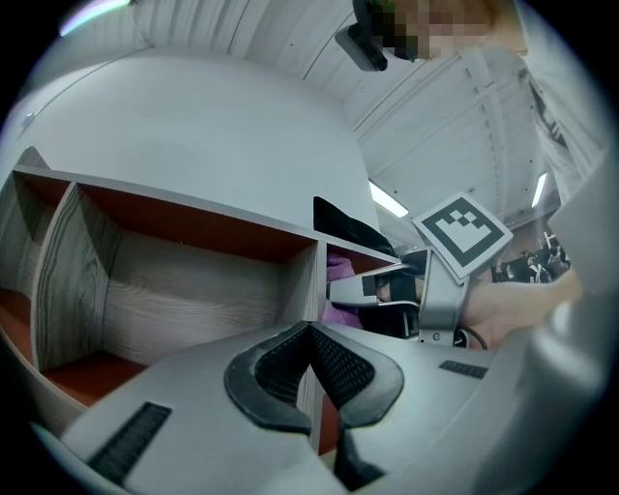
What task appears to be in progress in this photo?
A person appears to be using hand-held grippers to handle fabric items at a shelving unit.
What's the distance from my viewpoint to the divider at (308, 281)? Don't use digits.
Seventeen centimetres
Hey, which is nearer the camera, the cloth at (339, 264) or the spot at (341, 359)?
The spot at (341, 359)
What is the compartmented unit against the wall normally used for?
Storing or displaying items
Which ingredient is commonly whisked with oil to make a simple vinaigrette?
Vinegar
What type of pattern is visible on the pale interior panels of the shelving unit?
The panels display a wood-grain pattern.
